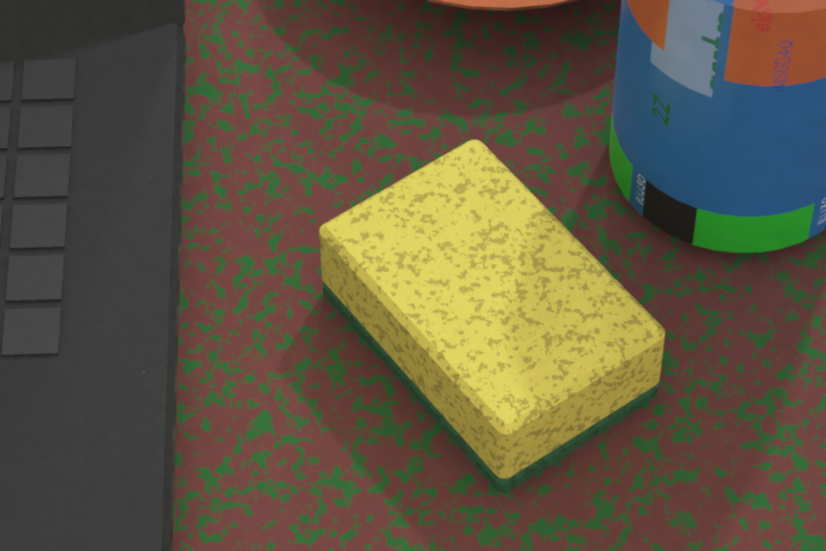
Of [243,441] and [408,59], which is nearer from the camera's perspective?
[243,441]

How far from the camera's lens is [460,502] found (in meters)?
0.71

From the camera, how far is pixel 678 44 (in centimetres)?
69.6

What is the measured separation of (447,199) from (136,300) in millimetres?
94

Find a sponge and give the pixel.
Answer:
[490,313]

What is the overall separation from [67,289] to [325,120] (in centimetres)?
10.4

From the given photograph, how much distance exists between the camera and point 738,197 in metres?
0.73

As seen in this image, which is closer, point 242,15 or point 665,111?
point 665,111

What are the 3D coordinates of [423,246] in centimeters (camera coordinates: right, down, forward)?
(0.3, -0.8, 72.4)

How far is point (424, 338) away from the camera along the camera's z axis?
0.70 metres

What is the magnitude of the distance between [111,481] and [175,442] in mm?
26

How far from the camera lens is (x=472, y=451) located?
2.344 ft

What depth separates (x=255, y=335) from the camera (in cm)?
74.6

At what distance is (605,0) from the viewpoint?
0.82 metres

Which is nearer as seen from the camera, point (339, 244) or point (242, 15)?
point (339, 244)

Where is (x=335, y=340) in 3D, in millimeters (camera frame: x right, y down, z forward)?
(-23, 19, 744)

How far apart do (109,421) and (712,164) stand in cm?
18.4

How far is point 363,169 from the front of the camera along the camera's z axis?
0.78 meters
